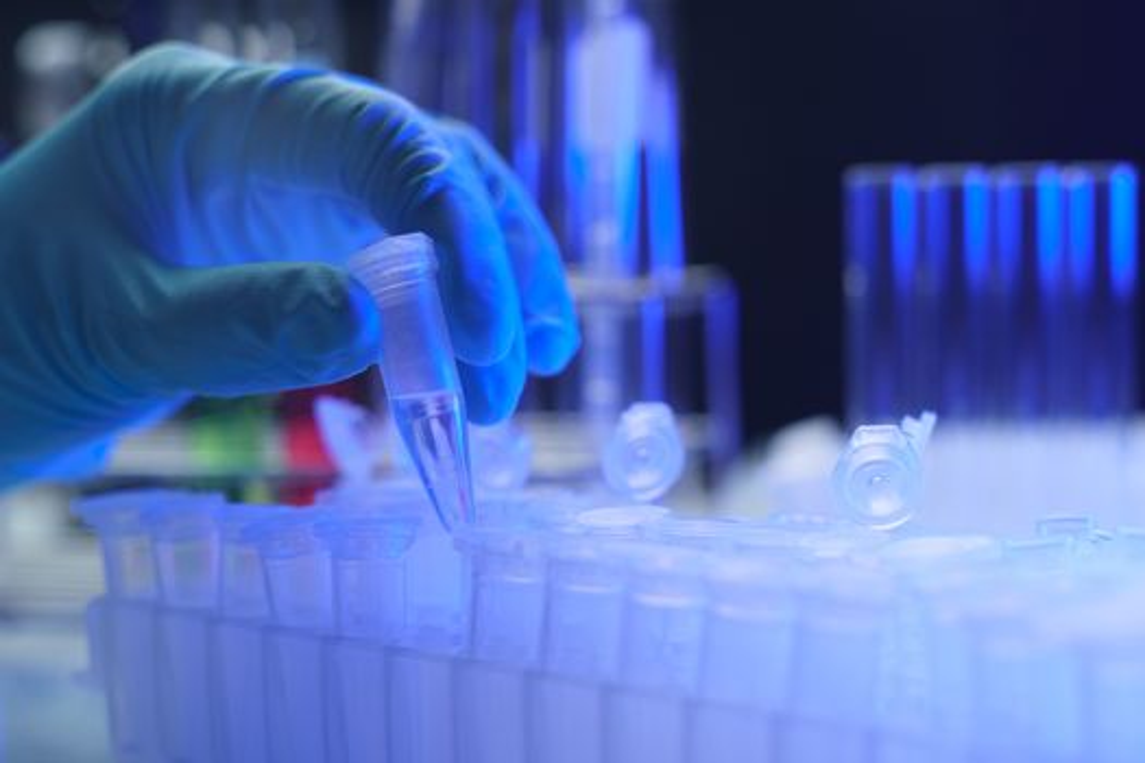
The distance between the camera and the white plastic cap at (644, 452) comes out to 28.7 centimetres.
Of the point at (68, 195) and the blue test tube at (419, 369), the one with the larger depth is the point at (68, 195).
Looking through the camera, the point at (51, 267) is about 29.5 centimetres away.
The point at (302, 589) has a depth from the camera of 26.3 centimetres.
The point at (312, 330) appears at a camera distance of 26.1 centimetres.
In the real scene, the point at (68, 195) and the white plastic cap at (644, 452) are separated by 9.3 centimetres, point to point.
